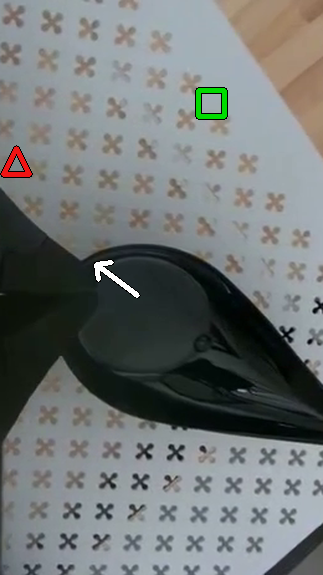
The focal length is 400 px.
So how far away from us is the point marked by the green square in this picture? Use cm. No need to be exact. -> 13
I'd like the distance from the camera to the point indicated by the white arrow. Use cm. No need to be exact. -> 12
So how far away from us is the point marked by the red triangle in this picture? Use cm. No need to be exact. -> 12
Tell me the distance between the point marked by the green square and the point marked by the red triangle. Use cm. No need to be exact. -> 7
